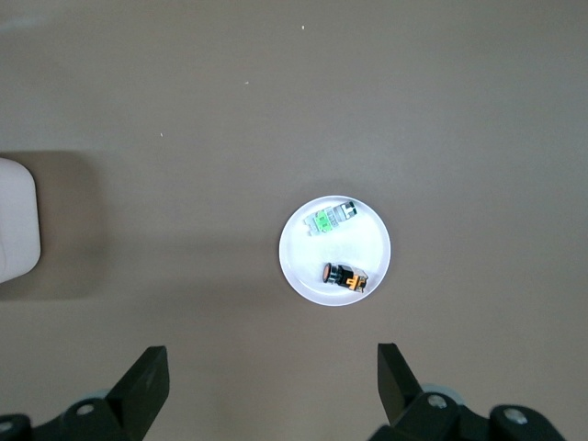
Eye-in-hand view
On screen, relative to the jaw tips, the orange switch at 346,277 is higher.
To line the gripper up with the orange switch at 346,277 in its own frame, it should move 96 millimetres to the right and 76 millimetres down.
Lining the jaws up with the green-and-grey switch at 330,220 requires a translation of 70 millimetres to the right and 15 millimetres up.
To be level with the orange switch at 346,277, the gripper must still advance 403 millimetres.
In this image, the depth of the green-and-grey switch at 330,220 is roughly 573 millimetres.
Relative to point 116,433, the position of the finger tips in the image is higher.
